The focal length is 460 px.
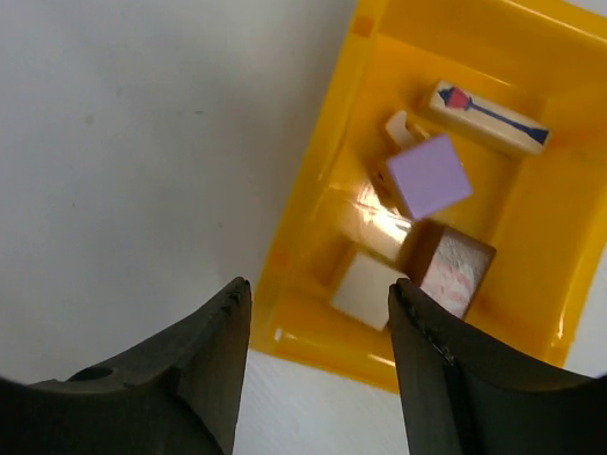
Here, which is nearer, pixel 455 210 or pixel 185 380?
pixel 185 380

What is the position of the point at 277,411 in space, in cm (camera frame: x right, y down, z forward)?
(-1.4, 10.2, 25.5)

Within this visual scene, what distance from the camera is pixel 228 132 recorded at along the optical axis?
23.6cm

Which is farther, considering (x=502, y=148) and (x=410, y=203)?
(x=502, y=148)

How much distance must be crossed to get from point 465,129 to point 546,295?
86 mm

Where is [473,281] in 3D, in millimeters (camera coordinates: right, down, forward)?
(81, 26, 215)

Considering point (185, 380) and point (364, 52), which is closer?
point (185, 380)

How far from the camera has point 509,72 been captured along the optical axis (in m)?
0.216

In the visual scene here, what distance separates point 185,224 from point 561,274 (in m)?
0.178

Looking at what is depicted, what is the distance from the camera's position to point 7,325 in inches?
9.86

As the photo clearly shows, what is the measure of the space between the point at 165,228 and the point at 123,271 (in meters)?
0.032

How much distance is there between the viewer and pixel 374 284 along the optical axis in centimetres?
21.7

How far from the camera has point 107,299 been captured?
0.813 feet

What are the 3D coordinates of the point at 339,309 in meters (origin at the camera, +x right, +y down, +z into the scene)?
(0.018, 0.039, 0.219)

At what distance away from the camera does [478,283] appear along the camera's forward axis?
21.5cm

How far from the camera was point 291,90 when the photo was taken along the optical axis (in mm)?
233

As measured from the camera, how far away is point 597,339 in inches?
9.76

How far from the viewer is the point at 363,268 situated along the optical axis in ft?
0.709

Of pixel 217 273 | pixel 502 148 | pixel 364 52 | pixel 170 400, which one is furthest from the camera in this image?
pixel 217 273

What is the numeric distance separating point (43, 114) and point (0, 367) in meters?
0.138

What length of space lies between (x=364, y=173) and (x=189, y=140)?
3.62 inches

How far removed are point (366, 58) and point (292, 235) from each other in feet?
0.232

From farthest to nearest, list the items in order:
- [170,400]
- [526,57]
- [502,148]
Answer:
[502,148], [526,57], [170,400]
